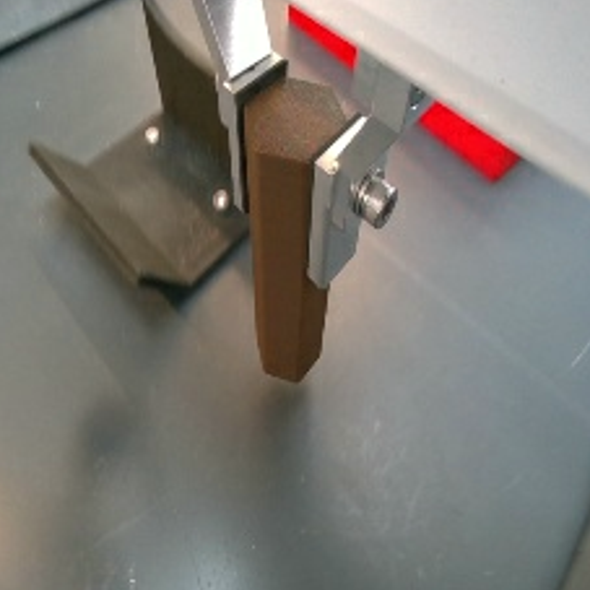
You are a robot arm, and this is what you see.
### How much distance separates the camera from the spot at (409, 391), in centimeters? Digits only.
21.7

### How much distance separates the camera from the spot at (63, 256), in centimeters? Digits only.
25.3

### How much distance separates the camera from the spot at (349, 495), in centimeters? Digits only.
19.1

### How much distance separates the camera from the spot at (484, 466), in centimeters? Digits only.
20.0

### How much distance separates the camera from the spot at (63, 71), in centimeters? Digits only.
34.9

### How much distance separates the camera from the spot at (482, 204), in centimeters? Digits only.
28.3

